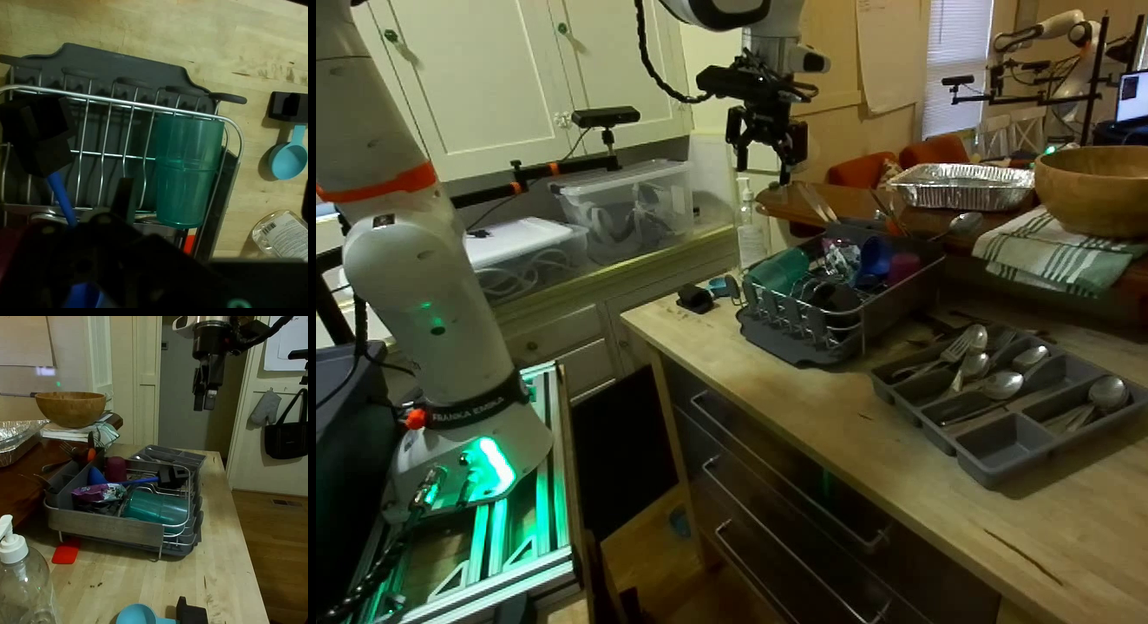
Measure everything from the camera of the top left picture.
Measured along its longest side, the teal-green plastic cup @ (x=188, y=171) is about 145mm.
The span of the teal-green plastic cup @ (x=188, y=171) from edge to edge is 79mm.
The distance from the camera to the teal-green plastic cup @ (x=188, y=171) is 382mm.
